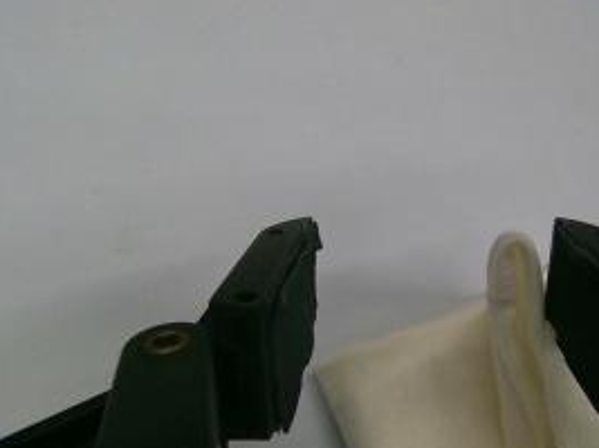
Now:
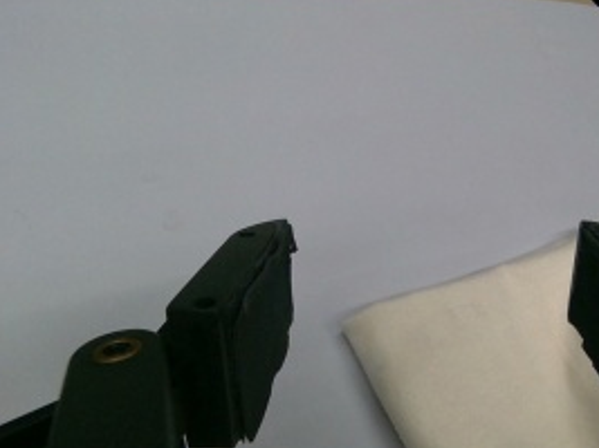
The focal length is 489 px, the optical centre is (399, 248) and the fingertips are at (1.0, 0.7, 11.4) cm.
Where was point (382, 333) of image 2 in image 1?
[357, 381]
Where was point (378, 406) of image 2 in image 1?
out of view
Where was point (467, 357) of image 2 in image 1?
[447, 405]
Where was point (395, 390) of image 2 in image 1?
out of view
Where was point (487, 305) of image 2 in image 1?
[468, 341]
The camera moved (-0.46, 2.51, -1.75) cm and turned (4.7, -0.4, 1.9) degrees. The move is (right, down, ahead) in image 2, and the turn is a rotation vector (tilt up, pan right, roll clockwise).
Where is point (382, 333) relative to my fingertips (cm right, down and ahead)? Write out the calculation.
Match in image 1: (357, 381)
Lens distortion: small
With the camera's turn undone = (357, 381) rotated by (-4.7, 0.4, -1.9) degrees = (365, 426)
Disparity in y = 426 - 333 = 93 px
Pixels from centre = 426 - 248 = 178 px
Depth = (focal length * move down - pixels from centre * move ahead) / disparity = (489 * 2.51 - 178 * (-1.75)) / 93 = (1227.39 - (-311.5)) / 93 = 1538.89 / 93 = 16.5 cm
Right of the camera = (x - centre x) * depth / focal length = (382 - 399) * 16.5 / 489 = -0.6 cm
Down from the camera = (y - centre y) * depth / focal length = (333 - 248) * 16.5 / 489 = 2.9 cm
From the fingertips = (right, down, depth) - fingertips = (-0.6, 2.9, 16.5) - (1.0, 0.7, 11.4) = (-1.6, 2.2, 5.1) cm
Between the fingers? no
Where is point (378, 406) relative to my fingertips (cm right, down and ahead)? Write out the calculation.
Match in image 1: out of view, so can't triangulate
Depth by eye ≈ 15.2 cm
Right of the camera = (x - centre x) * depth / focal length = (378 - 399) * 15.2 / 489 = -0.7 cm
Down from the camera = (y - centre y) * depth / focal length = (406 - 248) * 15.2 / 489 = 4.9 cm
From the fingertips = (right, down, depth) - fingertips = (-0.7, 4.9, 15.2) - (1.0, 0.7, 11.4) = (-1.7, 4.2, 3.8) cm
Between the fingers? no
